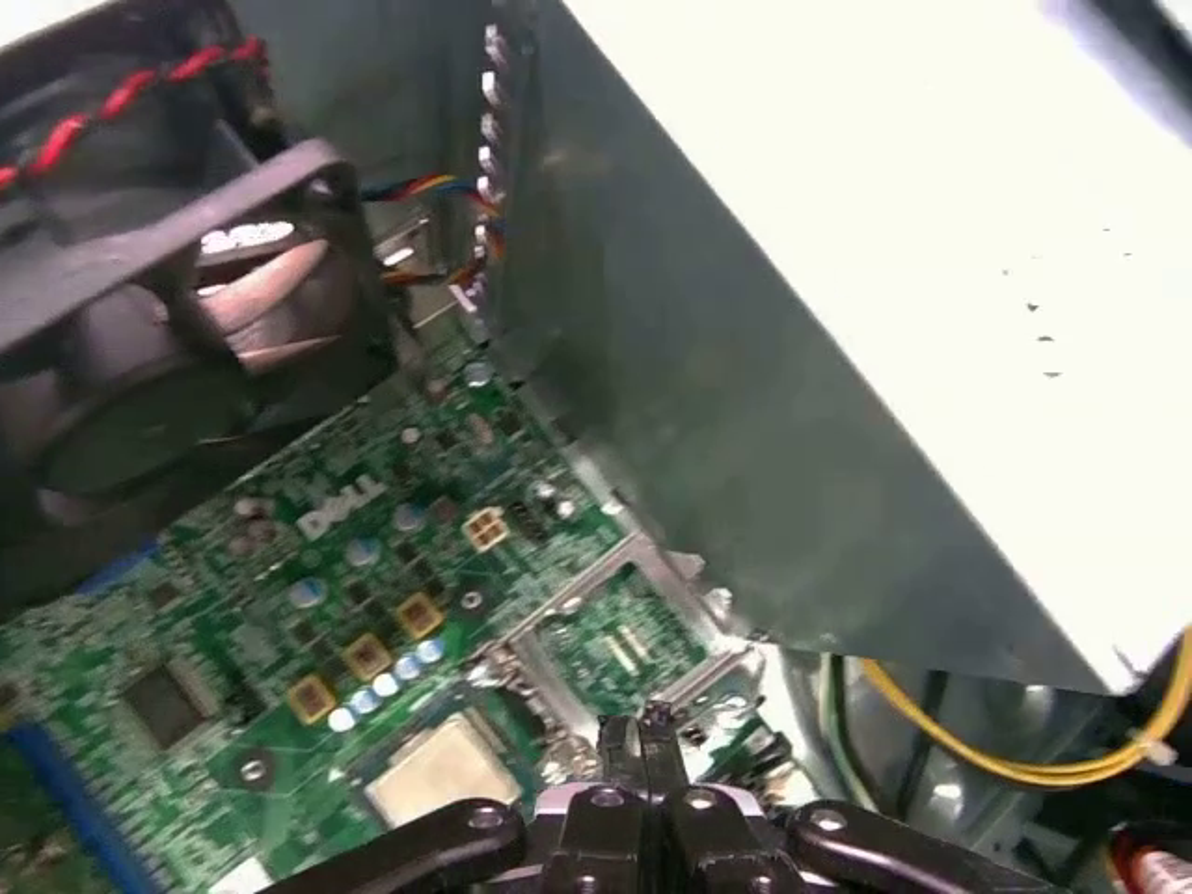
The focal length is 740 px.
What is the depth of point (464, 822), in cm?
9.8
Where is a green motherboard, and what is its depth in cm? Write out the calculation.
Location: (284, 684)
Endpoints: (110, 818), (598, 502)
Span in pixels = √((598 − 110)² + (818 − 502)²) = 581 px
Actual span ≈ 16.1 cm
Distance from the camera = focal length × actual span / span in pixels = 740 × 16.1 / 581 = 20.5 cm
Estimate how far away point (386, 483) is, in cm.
22.7
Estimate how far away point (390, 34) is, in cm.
13.1
